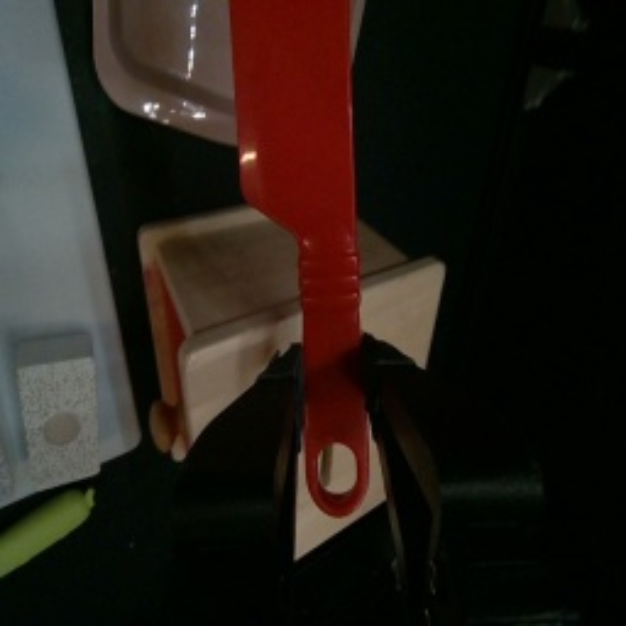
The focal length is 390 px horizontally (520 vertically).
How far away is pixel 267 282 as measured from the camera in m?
0.208

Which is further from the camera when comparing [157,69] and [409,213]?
[409,213]

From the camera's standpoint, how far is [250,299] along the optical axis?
0.635 feet

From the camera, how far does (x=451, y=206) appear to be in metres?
0.375

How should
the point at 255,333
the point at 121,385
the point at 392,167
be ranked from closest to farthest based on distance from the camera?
the point at 255,333 → the point at 121,385 → the point at 392,167

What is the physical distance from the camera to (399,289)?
0.210 meters

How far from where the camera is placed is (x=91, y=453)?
0.242 m

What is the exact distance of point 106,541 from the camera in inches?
11.91

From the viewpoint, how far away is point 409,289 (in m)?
0.213

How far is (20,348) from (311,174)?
194 millimetres

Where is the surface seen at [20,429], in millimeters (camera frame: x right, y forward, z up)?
(-178, 230, -53)

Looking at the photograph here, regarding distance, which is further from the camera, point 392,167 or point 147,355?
point 392,167

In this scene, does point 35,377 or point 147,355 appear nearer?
point 35,377

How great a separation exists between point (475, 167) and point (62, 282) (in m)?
0.351

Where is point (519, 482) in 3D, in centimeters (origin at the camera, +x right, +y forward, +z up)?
(3.8, 7.1, -2.4)

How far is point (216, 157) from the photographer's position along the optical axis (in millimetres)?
240

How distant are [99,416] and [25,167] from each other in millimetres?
126

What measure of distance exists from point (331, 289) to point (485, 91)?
0.994 feet

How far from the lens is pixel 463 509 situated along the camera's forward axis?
2.79 inches

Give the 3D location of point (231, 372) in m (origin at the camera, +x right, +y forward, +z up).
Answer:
(-0.038, 0.172, -0.021)

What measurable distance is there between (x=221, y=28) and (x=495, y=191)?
0.284 m

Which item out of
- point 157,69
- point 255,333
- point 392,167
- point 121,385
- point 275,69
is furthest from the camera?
point 392,167

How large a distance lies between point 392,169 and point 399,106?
0.124 feet
